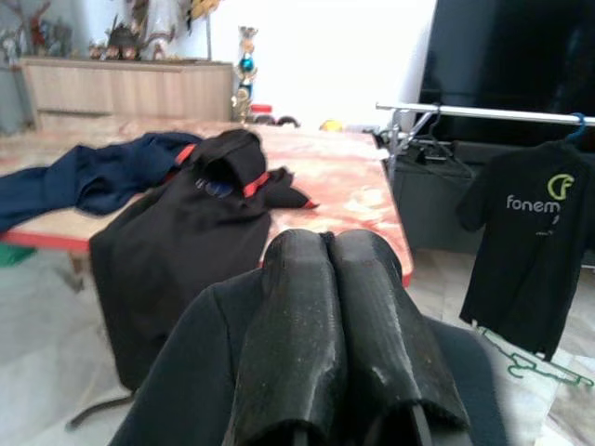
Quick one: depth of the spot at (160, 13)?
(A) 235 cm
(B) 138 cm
B
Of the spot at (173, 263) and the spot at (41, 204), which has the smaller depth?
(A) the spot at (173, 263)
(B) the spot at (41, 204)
A
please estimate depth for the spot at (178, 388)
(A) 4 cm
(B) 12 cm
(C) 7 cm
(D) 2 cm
B
